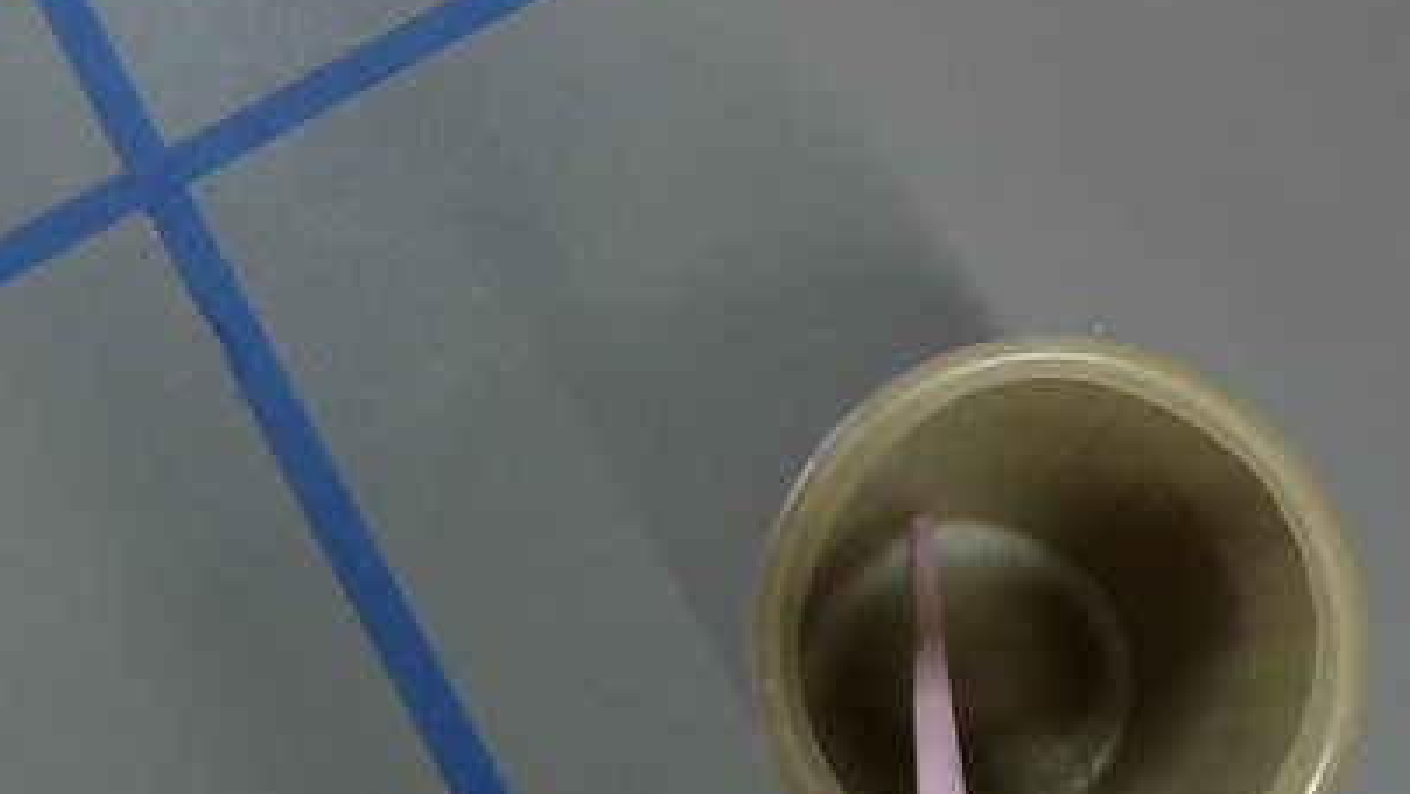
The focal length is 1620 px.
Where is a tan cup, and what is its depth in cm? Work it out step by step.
Position in the image: (1310, 655)
Opposite edges: (757, 652), (1362, 652)
Size in pixels = 1362 − 757 = 605 px
True size ≈ 8.2 cm
Distance from the camera = focal length × true size / size in pixels = 1620 × 8.2 / 605 = 22.0 cm
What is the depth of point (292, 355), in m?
0.354
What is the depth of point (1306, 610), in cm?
22.6
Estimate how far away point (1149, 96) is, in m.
0.376
